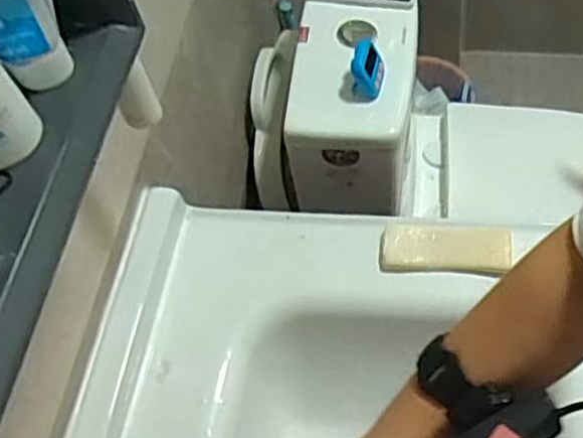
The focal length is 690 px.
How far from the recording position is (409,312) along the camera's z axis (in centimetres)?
71.4

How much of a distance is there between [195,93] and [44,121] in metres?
0.508

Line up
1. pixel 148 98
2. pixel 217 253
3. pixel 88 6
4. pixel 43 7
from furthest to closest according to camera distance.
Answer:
pixel 217 253 > pixel 148 98 > pixel 88 6 > pixel 43 7

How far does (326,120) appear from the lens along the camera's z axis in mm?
899

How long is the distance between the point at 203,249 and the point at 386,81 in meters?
0.341

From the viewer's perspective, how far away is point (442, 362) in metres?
0.403

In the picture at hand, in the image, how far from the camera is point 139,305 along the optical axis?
731mm

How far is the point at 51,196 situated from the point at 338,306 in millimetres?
367

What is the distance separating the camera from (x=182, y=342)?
2.368ft

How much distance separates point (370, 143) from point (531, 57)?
1255 millimetres

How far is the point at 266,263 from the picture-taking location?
763 millimetres

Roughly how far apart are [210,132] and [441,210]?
1.541 feet

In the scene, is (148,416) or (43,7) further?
(148,416)

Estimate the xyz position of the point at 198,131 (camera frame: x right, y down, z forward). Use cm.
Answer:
(-11.4, -11.4, 96.8)

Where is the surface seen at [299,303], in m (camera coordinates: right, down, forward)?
(0.012, 0.089, 0.736)

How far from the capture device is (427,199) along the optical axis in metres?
1.258

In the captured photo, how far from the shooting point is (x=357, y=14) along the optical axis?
0.998 m

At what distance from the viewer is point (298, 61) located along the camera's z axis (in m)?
0.959

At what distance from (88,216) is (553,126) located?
0.900 m

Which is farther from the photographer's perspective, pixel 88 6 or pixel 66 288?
pixel 66 288

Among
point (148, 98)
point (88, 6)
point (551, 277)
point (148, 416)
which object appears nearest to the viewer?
point (551, 277)

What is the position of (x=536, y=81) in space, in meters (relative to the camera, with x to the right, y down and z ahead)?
(0.722, -0.409, 1.953)

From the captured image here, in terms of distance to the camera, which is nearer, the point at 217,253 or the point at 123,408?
the point at 123,408
